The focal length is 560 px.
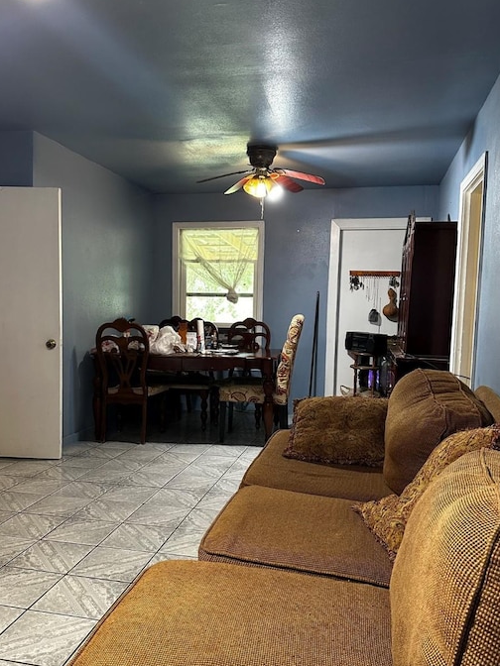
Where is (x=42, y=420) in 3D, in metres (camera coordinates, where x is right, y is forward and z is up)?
(-1.59, 4.23, -0.67)

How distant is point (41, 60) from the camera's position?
2942mm

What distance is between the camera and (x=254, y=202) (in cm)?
642

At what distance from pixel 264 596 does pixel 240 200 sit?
5.55 metres

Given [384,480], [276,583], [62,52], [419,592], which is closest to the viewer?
[419,592]

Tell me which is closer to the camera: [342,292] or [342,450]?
[342,450]

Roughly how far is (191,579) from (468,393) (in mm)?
1299

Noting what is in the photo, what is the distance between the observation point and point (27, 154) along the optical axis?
4.28 m

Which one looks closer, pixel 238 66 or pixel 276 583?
pixel 276 583

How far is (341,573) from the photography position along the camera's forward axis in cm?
149

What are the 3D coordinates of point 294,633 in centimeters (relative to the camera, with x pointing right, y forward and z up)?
(9, 117, -64)

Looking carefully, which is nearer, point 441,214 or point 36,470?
point 36,470

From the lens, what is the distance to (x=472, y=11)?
2434 mm

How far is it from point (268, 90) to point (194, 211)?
3.33 m

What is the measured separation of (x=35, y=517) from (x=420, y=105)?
3.34m

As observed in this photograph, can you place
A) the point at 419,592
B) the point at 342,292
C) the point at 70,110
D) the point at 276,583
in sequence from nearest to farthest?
the point at 419,592
the point at 276,583
the point at 70,110
the point at 342,292

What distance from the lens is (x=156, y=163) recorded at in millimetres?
5184

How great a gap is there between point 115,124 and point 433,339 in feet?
8.82

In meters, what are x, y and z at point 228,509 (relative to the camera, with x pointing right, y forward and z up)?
(-0.07, 1.92, -0.61)

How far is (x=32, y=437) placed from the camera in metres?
4.24

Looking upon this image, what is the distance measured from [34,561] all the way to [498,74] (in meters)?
3.32

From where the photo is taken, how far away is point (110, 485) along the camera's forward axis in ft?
12.0

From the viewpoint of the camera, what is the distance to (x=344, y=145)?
453 cm
